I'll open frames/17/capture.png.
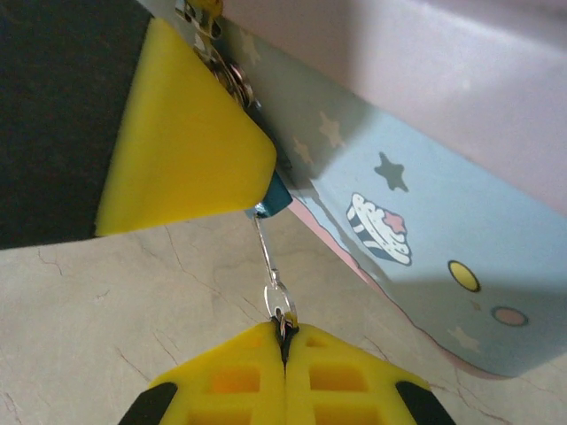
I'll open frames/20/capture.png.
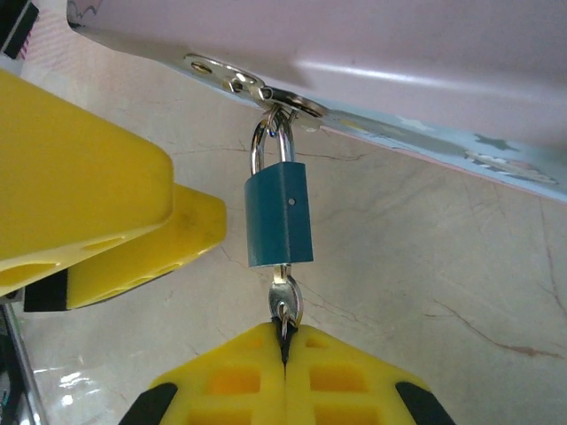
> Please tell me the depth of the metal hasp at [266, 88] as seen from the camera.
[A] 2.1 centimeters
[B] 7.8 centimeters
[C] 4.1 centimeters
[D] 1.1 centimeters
[B]
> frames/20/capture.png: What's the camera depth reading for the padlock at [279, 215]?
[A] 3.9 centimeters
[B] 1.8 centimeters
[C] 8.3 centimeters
[C]
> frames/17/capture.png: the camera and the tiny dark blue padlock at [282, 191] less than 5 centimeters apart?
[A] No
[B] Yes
[A]
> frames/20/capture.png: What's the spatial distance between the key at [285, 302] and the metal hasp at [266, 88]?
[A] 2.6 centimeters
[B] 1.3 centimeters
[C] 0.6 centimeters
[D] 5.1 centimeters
[D]
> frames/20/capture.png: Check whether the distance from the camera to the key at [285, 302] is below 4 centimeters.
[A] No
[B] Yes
[A]
